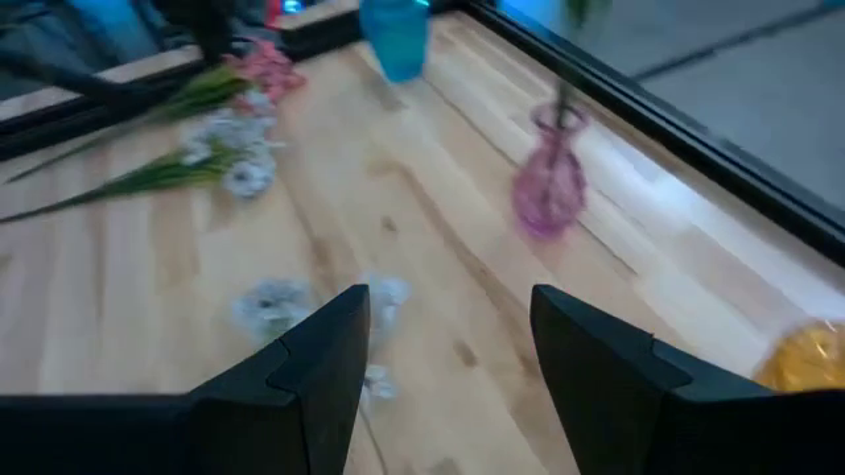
Along the approach vector, what's the offset from the TCP to the pink vase seen at (549, 184)?
Answer:
218 millimetres
Does the end effector have to travel left to line up with the pink vase seen at (549, 184)? Yes or no?
Answer:
no
